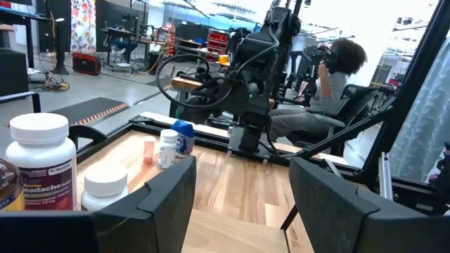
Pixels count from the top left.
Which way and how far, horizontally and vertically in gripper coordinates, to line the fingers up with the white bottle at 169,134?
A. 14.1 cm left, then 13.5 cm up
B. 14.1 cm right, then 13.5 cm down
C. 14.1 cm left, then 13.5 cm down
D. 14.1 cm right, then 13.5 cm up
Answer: C.
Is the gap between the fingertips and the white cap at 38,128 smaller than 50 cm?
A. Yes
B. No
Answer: A.
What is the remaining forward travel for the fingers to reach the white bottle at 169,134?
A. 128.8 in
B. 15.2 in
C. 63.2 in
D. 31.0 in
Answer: B.
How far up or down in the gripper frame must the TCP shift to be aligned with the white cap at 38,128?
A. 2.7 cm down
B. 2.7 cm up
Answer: A.
